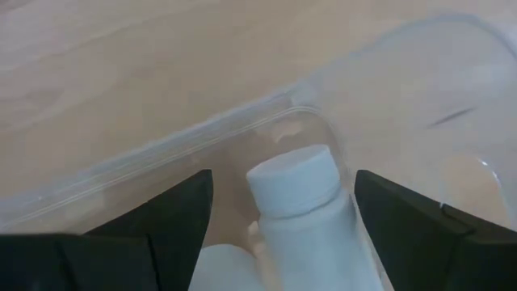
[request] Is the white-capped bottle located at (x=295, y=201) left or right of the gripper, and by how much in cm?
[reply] right by 0.4
